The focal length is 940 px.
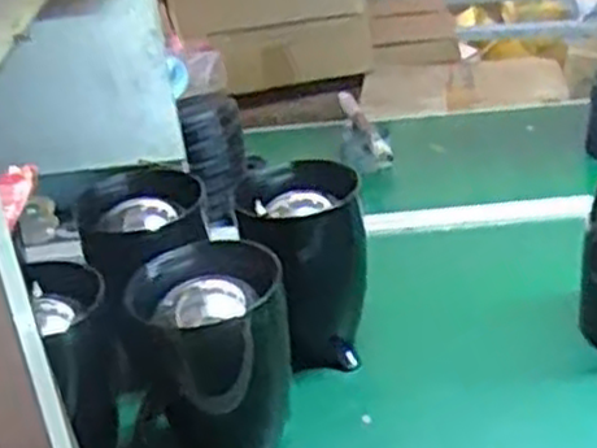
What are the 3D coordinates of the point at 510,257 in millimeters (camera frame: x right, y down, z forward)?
(243, 39, 1069)

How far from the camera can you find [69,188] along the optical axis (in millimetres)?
1217

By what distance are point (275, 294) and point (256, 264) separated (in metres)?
0.064

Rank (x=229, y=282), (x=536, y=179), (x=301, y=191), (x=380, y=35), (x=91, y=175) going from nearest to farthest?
(x=229, y=282)
(x=301, y=191)
(x=91, y=175)
(x=536, y=179)
(x=380, y=35)

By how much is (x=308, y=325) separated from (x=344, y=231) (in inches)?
5.17

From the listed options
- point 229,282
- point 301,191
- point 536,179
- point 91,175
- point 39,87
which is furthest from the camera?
point 536,179

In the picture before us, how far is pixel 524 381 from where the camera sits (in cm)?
96.9

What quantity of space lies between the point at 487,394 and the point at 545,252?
0.608ft

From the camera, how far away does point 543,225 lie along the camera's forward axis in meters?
1.115

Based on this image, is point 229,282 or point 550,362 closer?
point 229,282

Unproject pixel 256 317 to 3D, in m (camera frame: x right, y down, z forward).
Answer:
(-0.035, 0.077, 0.795)

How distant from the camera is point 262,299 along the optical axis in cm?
77.7

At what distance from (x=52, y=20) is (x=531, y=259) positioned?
1.964 ft

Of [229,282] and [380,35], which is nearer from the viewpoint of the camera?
[229,282]

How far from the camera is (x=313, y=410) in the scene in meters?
0.964

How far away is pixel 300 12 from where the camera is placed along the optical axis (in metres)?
1.896

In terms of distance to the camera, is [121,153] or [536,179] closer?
[121,153]

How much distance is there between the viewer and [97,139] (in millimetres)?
1168

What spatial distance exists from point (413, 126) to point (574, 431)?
66.0 cm

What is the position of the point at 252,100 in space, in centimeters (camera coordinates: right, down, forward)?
(-10.3, -27.7, 212.2)

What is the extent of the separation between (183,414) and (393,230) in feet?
1.393

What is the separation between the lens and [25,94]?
1075 mm

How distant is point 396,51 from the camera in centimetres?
207.0
